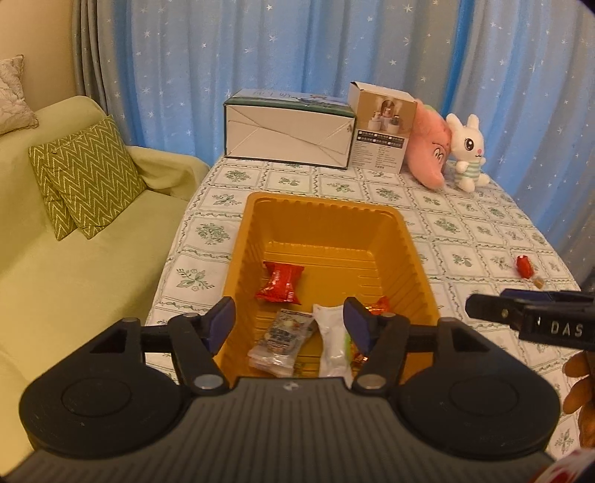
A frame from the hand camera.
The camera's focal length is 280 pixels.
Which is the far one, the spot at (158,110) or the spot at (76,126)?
spot at (158,110)
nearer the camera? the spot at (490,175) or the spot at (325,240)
spot at (325,240)
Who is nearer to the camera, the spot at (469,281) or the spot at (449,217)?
spot at (469,281)
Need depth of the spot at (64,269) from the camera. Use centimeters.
68.8
